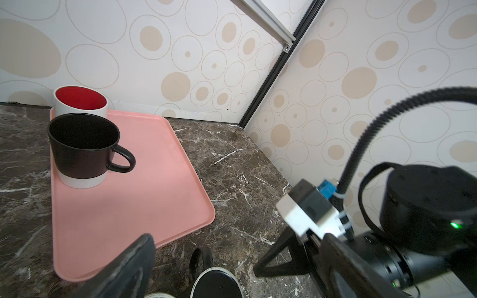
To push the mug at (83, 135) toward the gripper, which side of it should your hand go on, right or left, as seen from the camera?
left
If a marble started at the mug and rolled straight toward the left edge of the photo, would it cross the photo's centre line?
no
